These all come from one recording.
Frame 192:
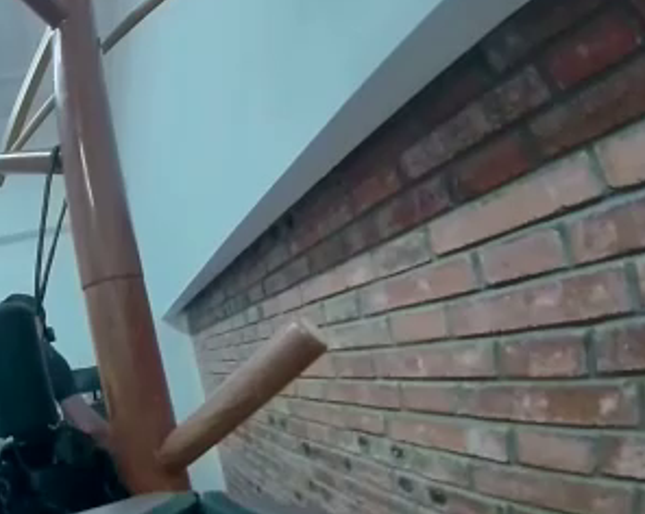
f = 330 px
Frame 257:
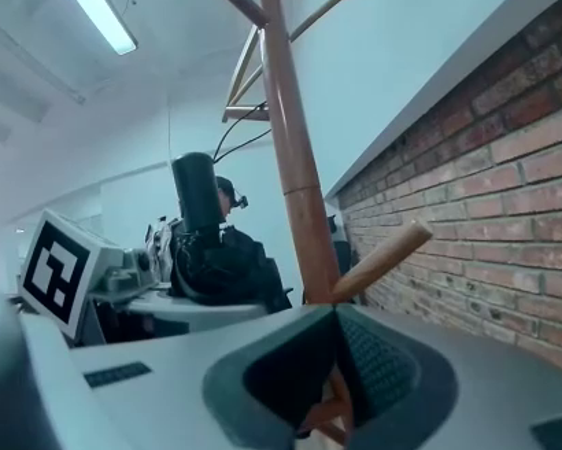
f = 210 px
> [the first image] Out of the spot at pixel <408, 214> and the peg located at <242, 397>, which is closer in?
peg located at <242, 397>
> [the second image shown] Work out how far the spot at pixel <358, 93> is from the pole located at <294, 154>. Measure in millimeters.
638
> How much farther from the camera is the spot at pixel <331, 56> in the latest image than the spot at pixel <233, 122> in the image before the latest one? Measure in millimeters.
102
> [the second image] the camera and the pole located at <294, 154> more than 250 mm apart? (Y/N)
N
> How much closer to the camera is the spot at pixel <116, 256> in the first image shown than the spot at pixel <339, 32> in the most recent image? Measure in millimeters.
458
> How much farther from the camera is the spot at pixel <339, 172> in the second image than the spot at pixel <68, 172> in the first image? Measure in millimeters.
935
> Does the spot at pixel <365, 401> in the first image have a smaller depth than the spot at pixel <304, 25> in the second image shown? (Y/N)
N
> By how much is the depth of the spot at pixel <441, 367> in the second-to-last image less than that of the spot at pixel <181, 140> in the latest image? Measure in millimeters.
1577
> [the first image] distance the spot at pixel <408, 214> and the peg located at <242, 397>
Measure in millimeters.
476
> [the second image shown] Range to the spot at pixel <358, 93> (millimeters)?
599
